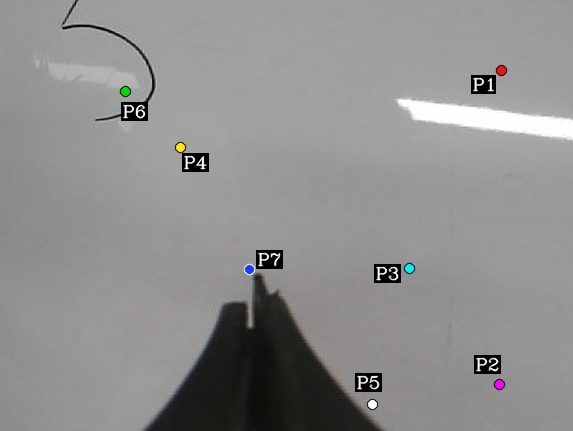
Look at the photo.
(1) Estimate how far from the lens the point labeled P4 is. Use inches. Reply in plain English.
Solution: 15.5 inches.
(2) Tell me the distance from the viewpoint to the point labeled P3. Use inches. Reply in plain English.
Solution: Depth: 14.5 inches.
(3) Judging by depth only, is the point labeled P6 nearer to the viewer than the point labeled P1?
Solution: no
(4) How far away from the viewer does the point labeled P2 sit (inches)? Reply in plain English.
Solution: 14.4 inches, roughly.
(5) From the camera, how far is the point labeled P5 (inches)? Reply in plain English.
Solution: Depth: 15.1 inches.
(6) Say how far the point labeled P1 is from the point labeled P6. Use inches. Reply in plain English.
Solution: Around 9.3 inches, point to point.
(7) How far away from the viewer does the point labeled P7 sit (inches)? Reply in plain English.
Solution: Approximately 15.5 inches.
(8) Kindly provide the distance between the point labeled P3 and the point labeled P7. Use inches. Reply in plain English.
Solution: Best guess: 3.9 inches.
